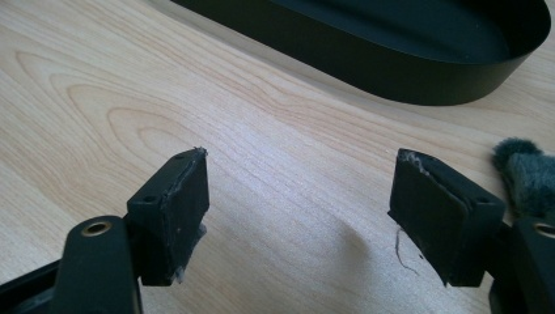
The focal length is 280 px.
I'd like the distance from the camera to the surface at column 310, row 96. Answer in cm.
Around 15.8cm.
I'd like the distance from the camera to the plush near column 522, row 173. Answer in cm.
Around 11.9cm.
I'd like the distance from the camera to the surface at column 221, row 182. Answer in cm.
Around 12.5cm.
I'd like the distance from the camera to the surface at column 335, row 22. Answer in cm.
Around 19.5cm.
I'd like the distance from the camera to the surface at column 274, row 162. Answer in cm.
Around 13.2cm.
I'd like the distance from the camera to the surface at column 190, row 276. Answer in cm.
Around 10.3cm.
